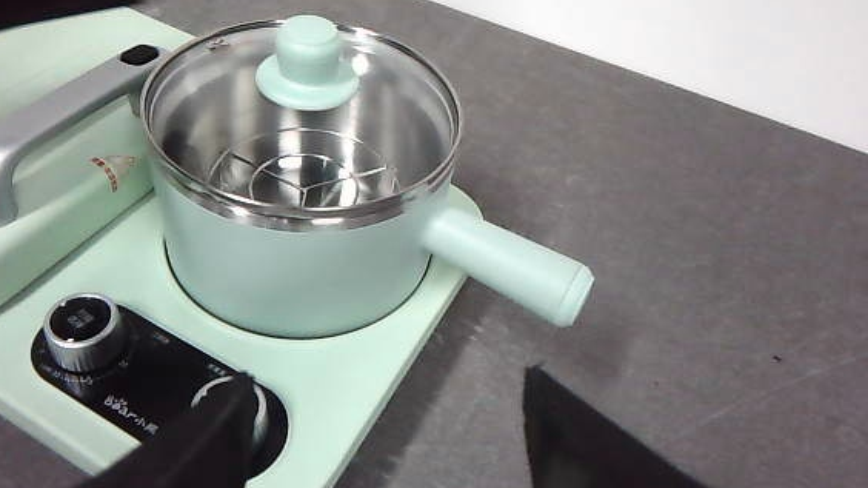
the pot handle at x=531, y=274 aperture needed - 1.1 in
